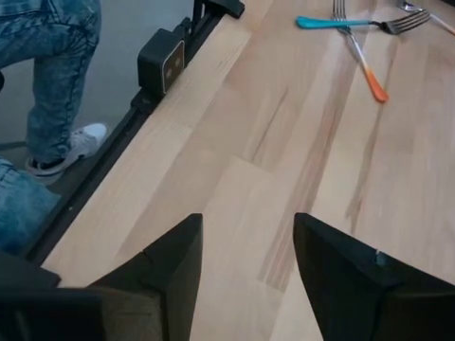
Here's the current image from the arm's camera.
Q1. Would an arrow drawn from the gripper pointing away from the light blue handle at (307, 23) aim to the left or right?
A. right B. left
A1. B

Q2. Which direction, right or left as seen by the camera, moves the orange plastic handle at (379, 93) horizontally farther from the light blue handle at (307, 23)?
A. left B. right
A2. B

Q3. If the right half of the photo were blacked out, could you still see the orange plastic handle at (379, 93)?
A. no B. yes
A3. A

